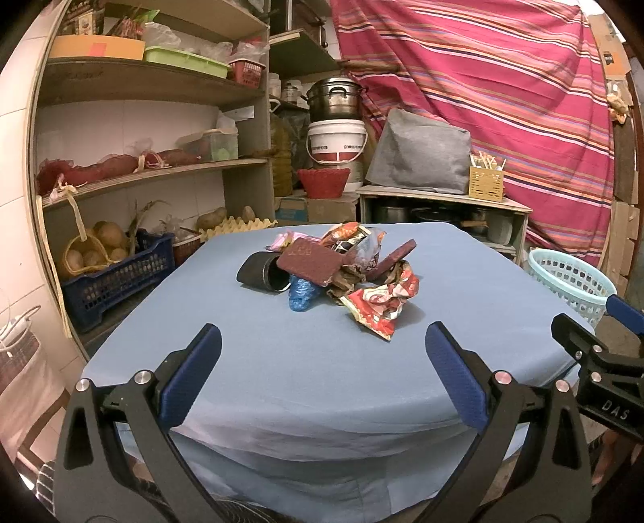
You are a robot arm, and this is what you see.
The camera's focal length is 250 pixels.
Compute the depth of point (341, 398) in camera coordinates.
19.3 centimetres.
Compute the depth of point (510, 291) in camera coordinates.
31.8 centimetres.
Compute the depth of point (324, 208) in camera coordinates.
95.1 centimetres.
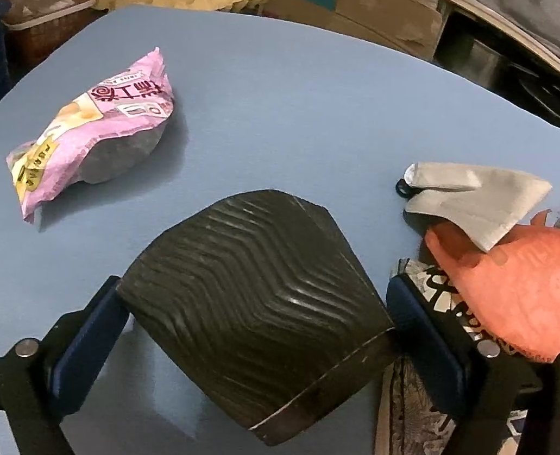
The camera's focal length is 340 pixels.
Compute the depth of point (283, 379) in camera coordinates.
7.9 centimetres.
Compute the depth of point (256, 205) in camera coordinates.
10.7 centimetres.
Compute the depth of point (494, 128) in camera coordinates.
27.2 centimetres.
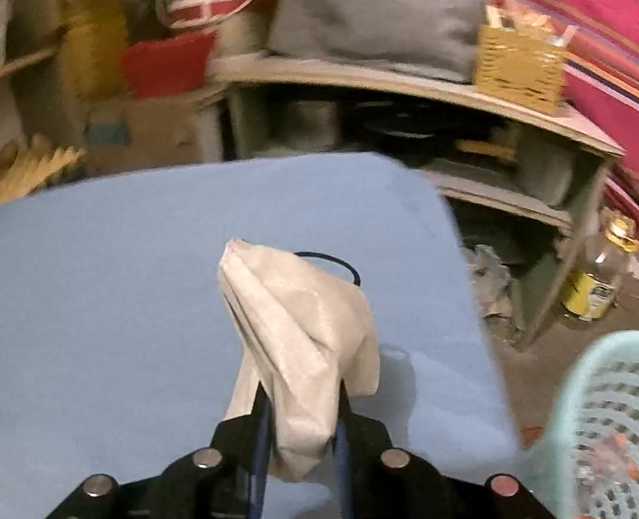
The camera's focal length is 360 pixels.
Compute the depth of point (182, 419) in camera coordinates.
17.0 centimetres.
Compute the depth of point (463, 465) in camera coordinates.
14.8 centimetres.
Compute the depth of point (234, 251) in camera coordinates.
13.1 centimetres.
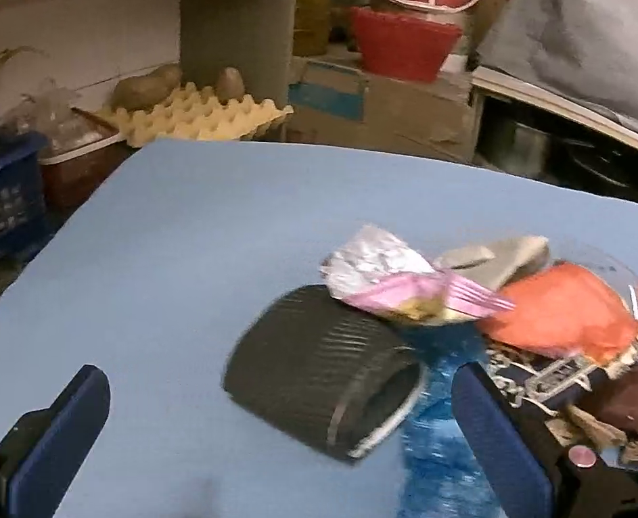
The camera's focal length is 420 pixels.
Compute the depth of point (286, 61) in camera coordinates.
70.9 centimetres.
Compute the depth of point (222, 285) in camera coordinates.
27.0 centimetres.
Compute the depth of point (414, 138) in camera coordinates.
70.2 centimetres.
